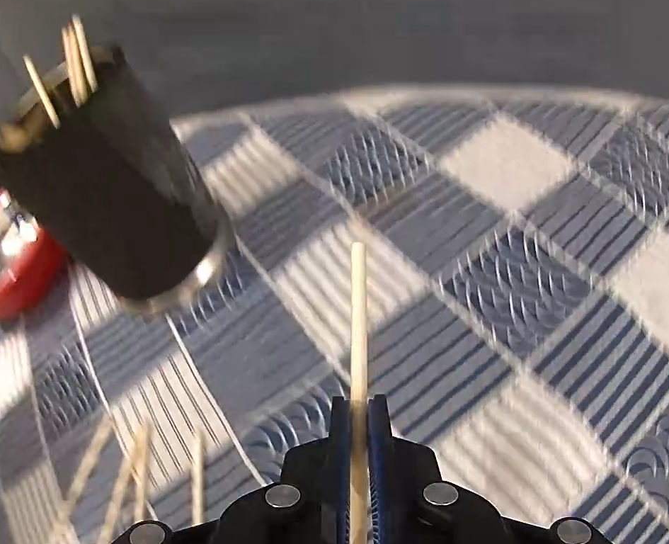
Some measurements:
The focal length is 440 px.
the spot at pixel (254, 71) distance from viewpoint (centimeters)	36.4
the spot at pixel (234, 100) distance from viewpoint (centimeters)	39.9
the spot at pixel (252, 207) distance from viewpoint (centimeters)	33.3
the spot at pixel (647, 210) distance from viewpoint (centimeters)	24.3
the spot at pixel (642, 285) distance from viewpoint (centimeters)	21.9
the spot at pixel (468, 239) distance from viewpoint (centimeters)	26.8
